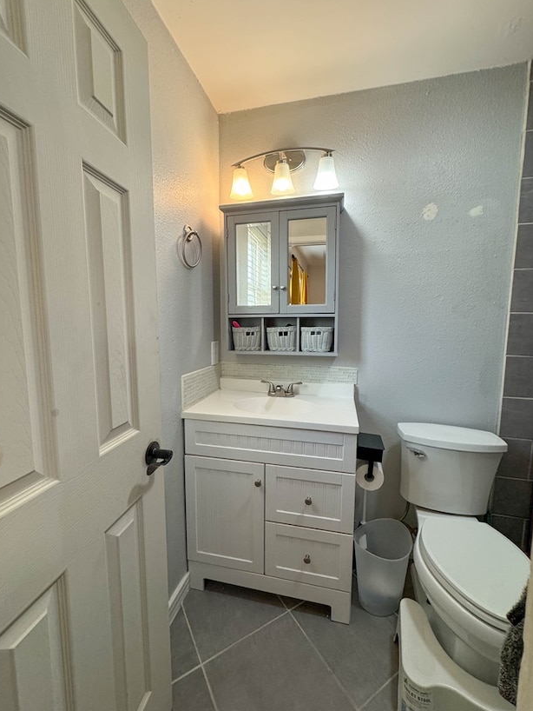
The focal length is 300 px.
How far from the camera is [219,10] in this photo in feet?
3.59

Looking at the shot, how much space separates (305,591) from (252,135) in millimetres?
2219

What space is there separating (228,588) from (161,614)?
2.28 feet

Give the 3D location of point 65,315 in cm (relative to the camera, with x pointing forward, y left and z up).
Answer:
(52, 35, 7)

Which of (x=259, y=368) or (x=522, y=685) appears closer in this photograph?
(x=522, y=685)

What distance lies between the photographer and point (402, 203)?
1.49 metres

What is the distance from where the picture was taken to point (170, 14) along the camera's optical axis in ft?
3.63

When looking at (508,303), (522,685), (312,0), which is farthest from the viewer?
(508,303)

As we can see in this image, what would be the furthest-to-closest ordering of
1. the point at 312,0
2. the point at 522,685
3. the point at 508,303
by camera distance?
1. the point at 508,303
2. the point at 312,0
3. the point at 522,685

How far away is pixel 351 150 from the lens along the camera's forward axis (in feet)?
5.00

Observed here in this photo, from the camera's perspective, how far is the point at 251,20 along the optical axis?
3.70ft

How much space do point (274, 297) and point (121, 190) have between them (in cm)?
97

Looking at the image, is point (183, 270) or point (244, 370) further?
point (244, 370)

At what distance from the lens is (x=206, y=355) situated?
1629 mm

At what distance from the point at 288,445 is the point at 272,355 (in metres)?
0.60

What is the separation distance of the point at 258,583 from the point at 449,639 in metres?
0.72

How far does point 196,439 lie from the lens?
1.36 meters

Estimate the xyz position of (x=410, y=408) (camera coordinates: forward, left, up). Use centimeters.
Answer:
(157, -74, -27)

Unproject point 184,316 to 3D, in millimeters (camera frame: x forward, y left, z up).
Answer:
(1403, 380, 180)

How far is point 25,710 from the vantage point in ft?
1.53

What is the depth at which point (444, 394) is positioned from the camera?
153 centimetres

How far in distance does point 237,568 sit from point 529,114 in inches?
94.0
